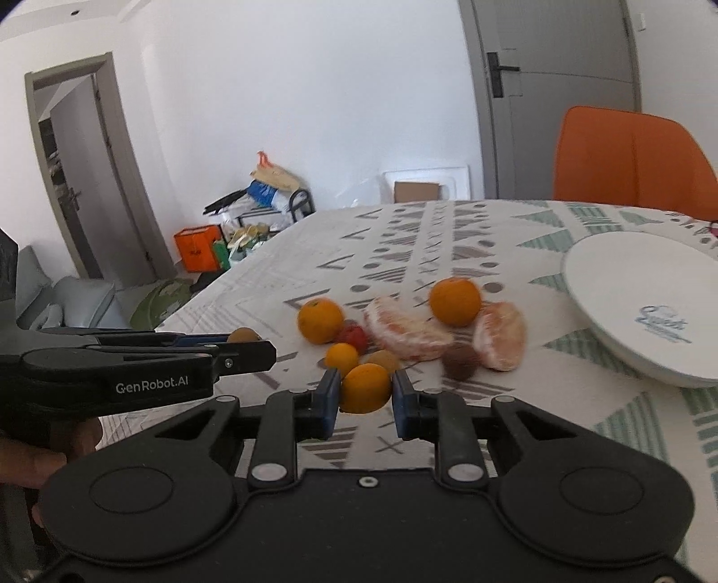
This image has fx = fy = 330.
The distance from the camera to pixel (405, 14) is 1.18 metres.
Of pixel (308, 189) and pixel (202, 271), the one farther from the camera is pixel (202, 271).
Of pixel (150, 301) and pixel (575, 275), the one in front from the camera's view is pixel (575, 275).
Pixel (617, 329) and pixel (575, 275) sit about 0.06 metres from each other.
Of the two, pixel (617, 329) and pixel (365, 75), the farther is pixel (365, 75).
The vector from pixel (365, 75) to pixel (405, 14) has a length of 0.40 metres.
